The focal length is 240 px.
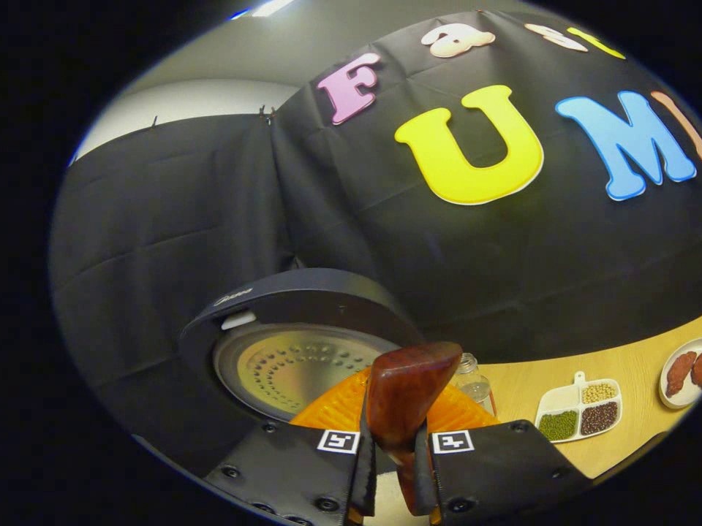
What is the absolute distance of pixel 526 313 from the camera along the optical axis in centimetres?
40.7

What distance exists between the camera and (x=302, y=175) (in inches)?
29.65

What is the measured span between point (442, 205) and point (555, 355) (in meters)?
0.514

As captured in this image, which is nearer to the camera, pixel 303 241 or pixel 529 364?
pixel 529 364

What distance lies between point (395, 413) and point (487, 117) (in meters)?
0.595

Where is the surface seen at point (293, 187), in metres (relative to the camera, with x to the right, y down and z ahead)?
(-0.208, -0.294, 0.762)

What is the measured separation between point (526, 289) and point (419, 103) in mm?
587

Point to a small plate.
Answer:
(689,370)

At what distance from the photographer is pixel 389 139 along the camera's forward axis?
0.543m

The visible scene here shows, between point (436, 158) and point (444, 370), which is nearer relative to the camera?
point (444, 370)

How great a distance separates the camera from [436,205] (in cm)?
49.8

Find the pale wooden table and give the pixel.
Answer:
[635, 372]

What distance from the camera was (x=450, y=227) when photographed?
48.8 cm

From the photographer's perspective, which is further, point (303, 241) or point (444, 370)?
point (303, 241)

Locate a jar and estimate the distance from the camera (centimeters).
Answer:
(472, 379), 28.3 centimeters

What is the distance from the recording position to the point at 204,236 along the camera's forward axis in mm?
810

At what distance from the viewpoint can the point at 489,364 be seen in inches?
18.38

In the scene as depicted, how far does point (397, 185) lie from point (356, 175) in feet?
0.464

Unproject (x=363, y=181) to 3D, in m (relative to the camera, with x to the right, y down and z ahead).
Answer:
(0.028, -0.259, 0.623)

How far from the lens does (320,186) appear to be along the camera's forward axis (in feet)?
2.388
